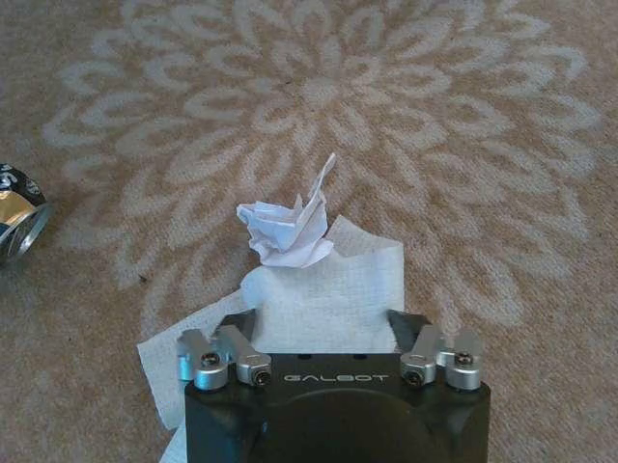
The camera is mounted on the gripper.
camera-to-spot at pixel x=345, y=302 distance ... 23.5cm
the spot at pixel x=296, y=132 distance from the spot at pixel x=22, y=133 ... 22.8cm
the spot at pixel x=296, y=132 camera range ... 30.3cm
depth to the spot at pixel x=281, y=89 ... 31.8cm
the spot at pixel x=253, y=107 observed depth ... 31.3cm
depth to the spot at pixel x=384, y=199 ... 28.1cm
